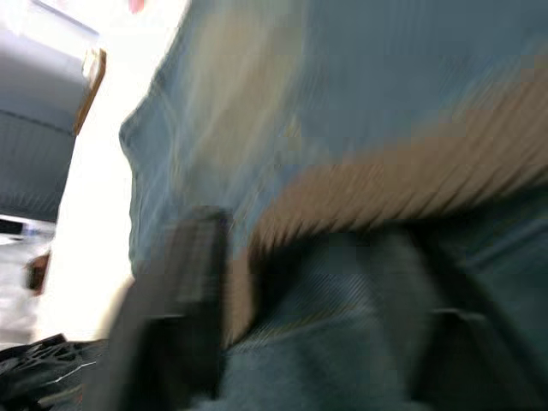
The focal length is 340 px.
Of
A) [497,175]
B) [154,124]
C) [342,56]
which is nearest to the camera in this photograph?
[497,175]

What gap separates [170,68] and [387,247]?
0.30 meters

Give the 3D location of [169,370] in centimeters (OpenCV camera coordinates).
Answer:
(-1.9, 3.1, 6.1)

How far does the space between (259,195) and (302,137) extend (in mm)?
32

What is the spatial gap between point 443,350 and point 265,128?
12.4 centimetres

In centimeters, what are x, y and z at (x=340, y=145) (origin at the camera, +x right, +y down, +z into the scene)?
(2.4, -1.9, 11.5)

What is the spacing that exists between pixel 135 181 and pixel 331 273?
25.8 cm

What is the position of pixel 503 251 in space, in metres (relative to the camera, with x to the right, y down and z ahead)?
(0.050, 0.011, 0.070)

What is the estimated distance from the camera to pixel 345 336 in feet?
0.31

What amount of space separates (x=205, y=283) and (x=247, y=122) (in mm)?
128

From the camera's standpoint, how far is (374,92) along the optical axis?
0.359 feet

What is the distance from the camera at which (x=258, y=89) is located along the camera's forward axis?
173mm

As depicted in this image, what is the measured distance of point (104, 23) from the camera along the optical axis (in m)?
0.74

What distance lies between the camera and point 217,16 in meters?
0.24

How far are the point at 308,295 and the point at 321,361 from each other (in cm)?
1.9

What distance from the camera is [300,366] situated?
103 millimetres

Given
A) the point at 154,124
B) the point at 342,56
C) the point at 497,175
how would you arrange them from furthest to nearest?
the point at 154,124
the point at 342,56
the point at 497,175

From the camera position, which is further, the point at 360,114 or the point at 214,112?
the point at 214,112

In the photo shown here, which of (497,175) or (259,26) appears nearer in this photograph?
(497,175)

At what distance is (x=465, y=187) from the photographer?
0.07 meters

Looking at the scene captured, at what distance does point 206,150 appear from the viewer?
0.674ft

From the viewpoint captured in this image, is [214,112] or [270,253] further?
[214,112]

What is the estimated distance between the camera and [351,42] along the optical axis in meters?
0.12
